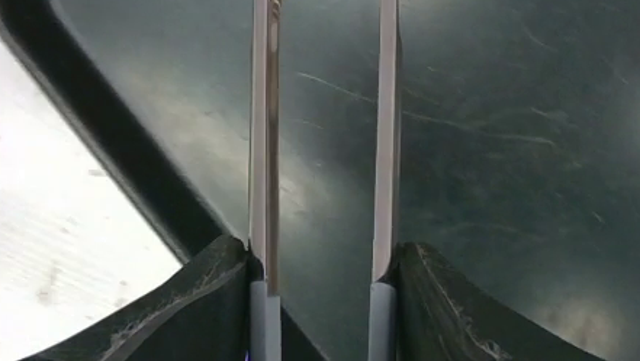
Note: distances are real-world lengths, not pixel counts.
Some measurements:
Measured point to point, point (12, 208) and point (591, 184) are 257 mm apart.
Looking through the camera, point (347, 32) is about 259 mm away.
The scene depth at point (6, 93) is 276 mm.
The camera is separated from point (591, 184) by 266 mm.
